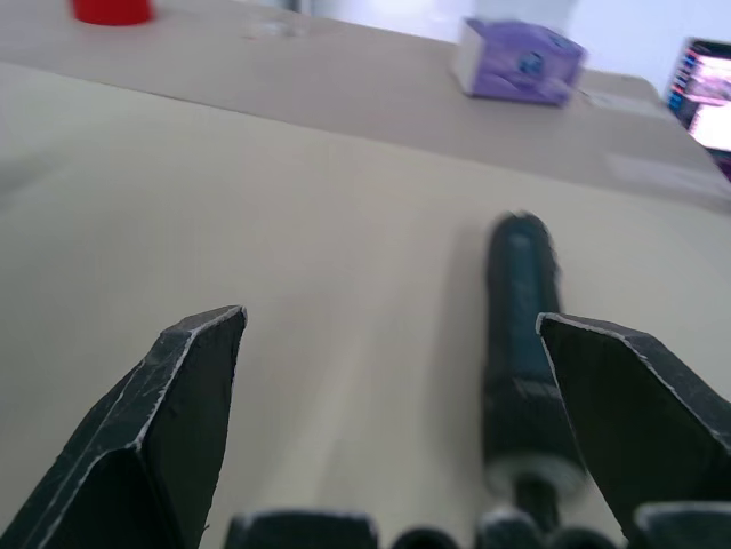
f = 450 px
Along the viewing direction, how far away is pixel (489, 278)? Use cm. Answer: 23.4 centimetres
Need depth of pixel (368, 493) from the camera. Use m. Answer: 0.153 metres
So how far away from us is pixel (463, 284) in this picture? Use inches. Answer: 9.6 inches
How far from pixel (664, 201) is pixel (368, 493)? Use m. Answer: 0.332 metres
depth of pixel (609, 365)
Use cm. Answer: 7.7 centimetres
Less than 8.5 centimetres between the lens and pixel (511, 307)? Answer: No
